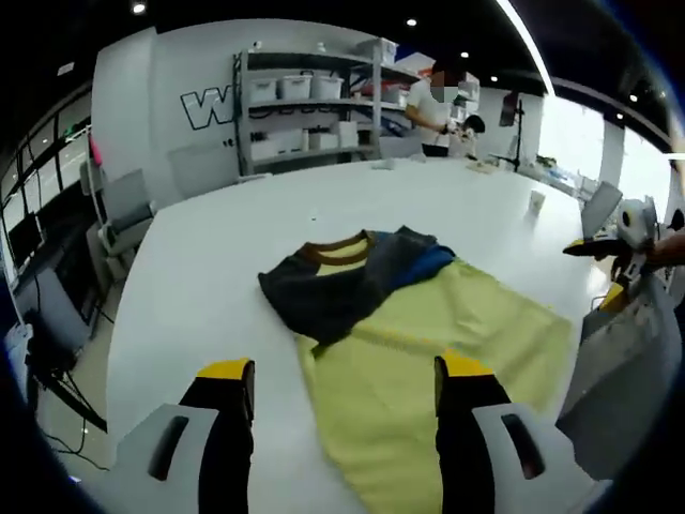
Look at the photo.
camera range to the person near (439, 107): 1411 millimeters
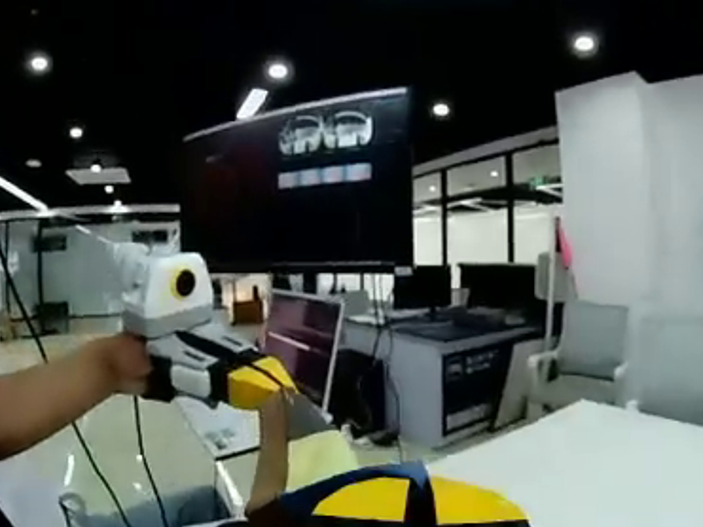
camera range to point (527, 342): 2402 millimeters
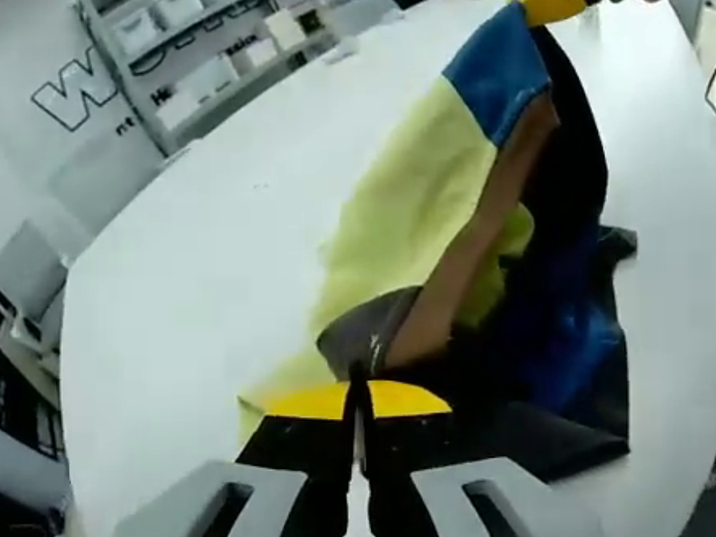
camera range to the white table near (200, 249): 450 millimeters
